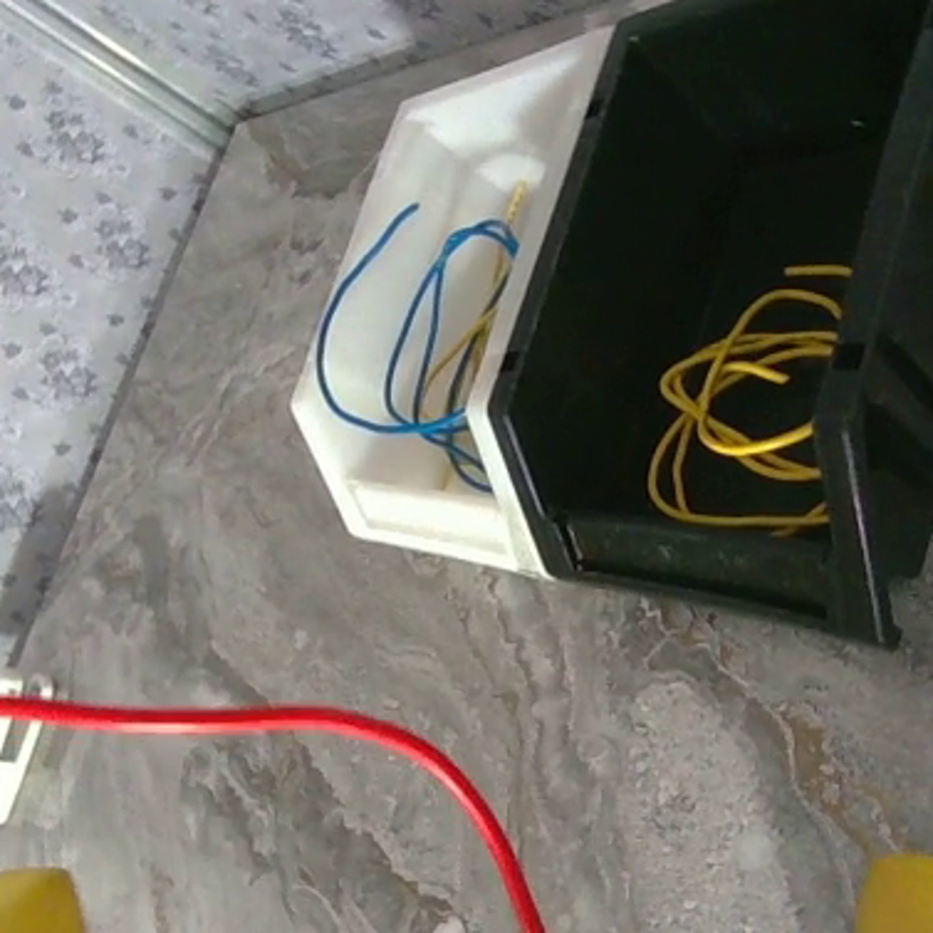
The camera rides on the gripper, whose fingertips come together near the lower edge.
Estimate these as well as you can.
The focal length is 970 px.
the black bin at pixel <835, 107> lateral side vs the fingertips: right
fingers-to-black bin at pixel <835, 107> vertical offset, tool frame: up by 67 millimetres
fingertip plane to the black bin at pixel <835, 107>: 269 millimetres
